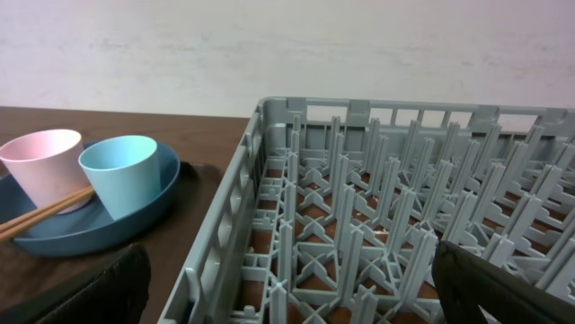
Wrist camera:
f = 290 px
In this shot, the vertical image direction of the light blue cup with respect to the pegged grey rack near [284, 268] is up.
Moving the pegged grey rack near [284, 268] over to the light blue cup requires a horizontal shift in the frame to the left.
